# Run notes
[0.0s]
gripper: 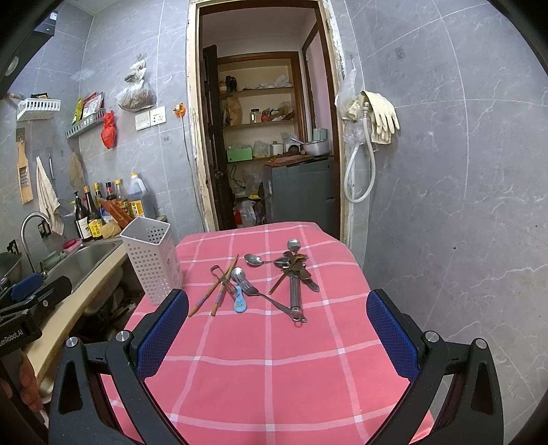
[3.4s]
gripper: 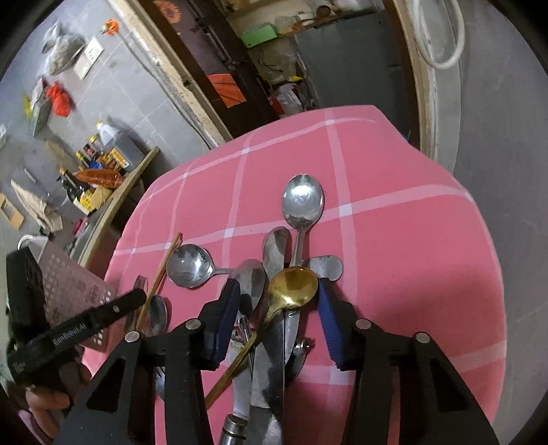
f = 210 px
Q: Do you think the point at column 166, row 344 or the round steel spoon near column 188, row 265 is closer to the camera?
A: point at column 166, row 344
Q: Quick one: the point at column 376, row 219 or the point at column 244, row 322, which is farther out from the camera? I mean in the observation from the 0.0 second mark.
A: point at column 376, row 219
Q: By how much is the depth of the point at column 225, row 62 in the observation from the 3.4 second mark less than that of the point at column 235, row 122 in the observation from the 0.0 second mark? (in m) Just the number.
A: 0.988
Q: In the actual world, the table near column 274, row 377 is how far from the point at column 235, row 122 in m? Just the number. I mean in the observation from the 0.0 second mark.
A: 2.230
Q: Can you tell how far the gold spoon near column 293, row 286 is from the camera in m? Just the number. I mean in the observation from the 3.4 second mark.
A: 0.104
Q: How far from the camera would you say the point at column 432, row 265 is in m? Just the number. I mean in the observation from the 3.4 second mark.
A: 0.086
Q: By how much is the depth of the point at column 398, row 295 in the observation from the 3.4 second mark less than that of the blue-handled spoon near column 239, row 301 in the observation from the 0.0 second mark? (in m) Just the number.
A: 0.275
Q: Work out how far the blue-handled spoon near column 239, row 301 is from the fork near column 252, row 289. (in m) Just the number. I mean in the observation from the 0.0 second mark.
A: 0.050
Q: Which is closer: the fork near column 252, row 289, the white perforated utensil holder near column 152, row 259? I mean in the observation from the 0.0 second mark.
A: white perforated utensil holder
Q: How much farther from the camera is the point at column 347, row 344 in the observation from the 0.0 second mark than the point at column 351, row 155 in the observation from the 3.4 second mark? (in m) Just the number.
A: 0.104
